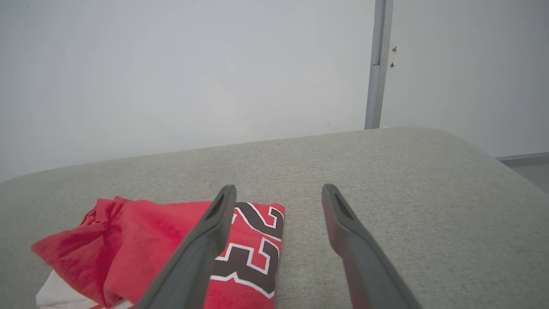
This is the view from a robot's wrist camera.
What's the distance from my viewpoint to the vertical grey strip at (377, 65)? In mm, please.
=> 531
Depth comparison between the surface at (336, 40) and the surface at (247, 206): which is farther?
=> surface at (336, 40)
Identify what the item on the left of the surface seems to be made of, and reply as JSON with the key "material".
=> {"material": "fabric"}
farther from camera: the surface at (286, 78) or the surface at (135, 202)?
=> surface at (286, 78)
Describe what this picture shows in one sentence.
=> Two dark gripper fingers reach over a grey surface where a red garment with black and white markings lies on the left, with a pale wall behind.
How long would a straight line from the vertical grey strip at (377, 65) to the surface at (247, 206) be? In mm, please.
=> 508
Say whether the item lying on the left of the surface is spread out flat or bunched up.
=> It is loosely bunched up, not spread out flat.
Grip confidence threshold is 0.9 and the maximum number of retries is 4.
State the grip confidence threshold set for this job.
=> The grip confidence threshold is 0.9.
